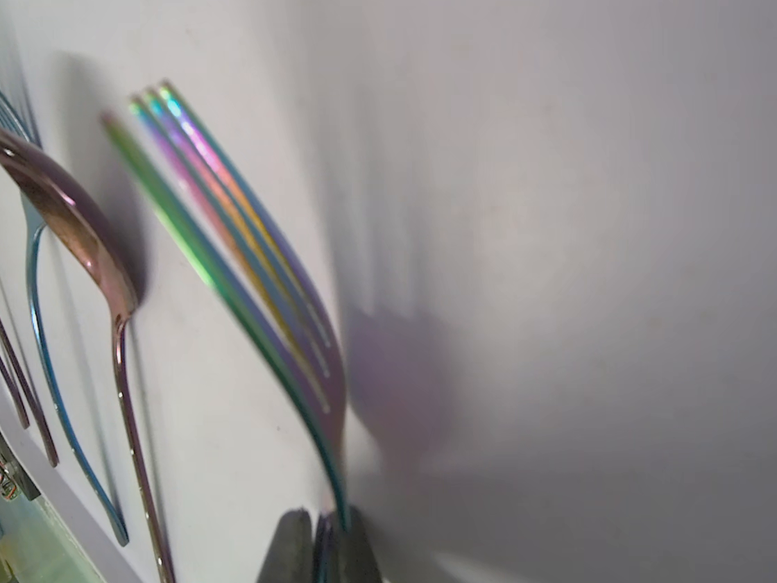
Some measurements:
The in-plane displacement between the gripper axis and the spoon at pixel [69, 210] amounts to 6 cm to the left and 5 cm up.
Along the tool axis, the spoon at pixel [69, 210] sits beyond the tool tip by 3 cm.
